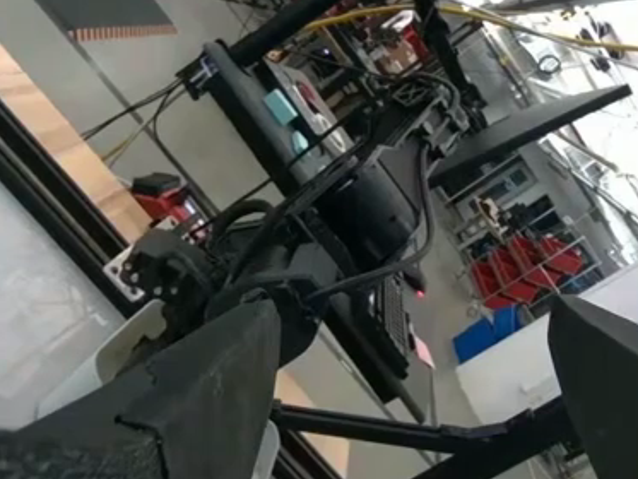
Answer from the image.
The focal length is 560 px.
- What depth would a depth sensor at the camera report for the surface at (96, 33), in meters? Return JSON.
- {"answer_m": 2.83}
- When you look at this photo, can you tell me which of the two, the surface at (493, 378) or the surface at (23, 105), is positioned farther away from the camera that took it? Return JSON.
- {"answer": "surface at (493, 378)"}
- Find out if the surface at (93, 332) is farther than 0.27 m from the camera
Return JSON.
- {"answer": true}
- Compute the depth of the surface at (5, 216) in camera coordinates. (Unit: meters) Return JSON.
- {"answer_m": 0.57}
